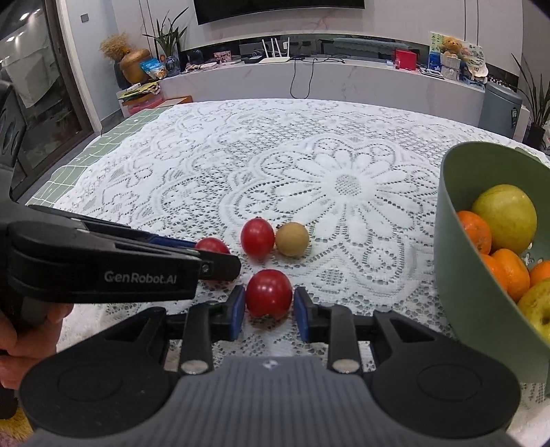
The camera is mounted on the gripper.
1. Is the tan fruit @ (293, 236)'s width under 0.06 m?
Yes.
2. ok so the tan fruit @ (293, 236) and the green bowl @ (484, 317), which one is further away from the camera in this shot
The tan fruit.
